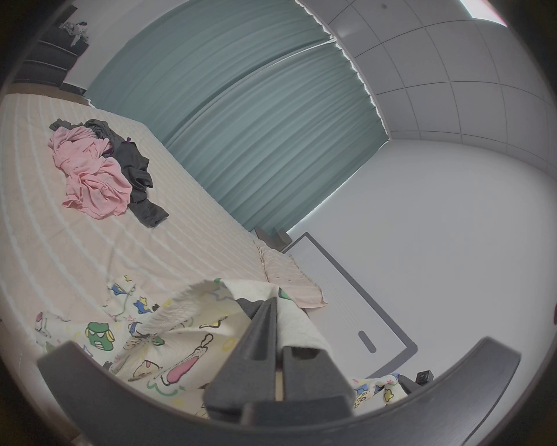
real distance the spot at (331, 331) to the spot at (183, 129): 6.9 feet
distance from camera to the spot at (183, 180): 3.2 feet
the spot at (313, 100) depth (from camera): 4.7 feet
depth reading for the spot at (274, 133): 4.9 feet
